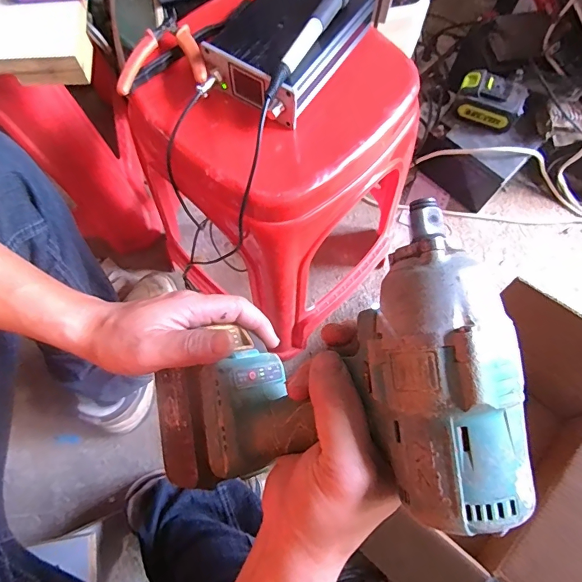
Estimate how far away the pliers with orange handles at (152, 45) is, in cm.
41.4
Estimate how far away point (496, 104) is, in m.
0.74
